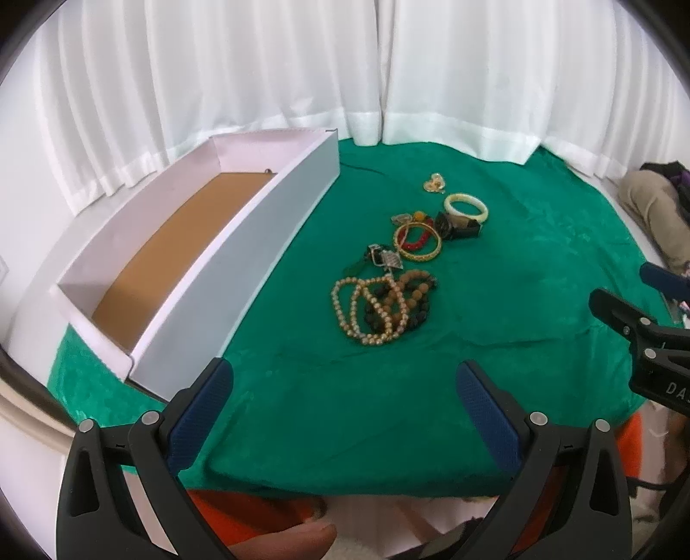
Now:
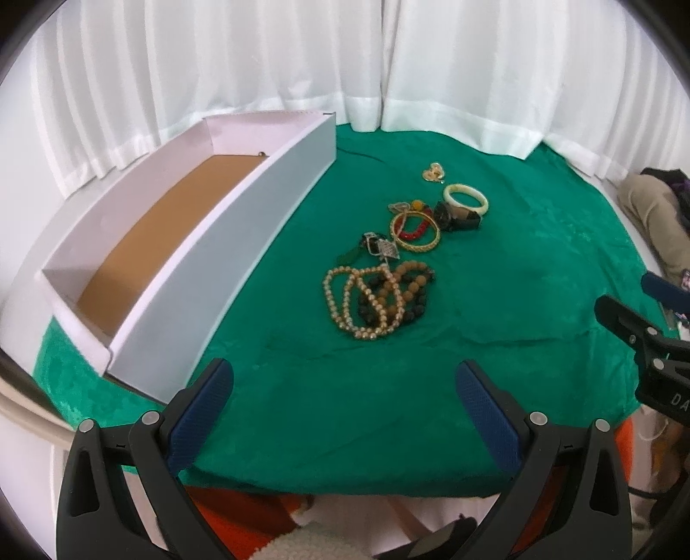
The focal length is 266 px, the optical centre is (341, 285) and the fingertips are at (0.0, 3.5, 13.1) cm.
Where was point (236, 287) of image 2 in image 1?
[248, 300]
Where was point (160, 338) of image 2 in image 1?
[178, 348]
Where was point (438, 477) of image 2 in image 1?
[440, 478]
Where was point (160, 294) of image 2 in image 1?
[178, 306]
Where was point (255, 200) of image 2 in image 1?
[265, 218]
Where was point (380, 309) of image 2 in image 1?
[385, 316]
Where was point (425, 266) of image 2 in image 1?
[428, 275]
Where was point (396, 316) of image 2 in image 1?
[400, 323]
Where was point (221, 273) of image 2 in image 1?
[234, 287]
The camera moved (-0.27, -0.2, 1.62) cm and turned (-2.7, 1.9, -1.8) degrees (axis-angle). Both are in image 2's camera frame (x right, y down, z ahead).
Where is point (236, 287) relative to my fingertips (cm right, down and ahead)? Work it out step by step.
In image 1: (248, 300)
Lens distortion: small
With the camera's turn undone = (248, 300) rotated by (2.7, -1.9, 1.8) degrees = (238, 284)
Disparity in y = 284 - 287 = -3 px, too small to triangulate
Depth by eye ≈ 25.8 cm
Right of the camera ≈ -10.8 cm
Down from the camera ≈ 0.1 cm
From the fingertips = (right, down, depth) - fingertips = (-10.8, 0.1, 25.8) - (0.0, 3.5, 13.1) = (-10.8, -3.4, 12.7) cm
Is that point where the fingertips would close? no
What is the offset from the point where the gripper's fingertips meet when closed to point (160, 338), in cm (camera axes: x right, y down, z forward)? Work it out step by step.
In image 1: (178, 348)
Lens distortion: too large to triangulate
Depth by eye ≈ 16.7 cm
Right of the camera ≈ -14.0 cm
Down from the camera ≈ 4.1 cm
From the fingertips = (right, down, depth) - fingertips = (-14.0, 4.1, 16.7) - (0.0, 3.5, 13.1) = (-14.0, 0.6, 3.6) cm
Is that point where the fingertips would close? no
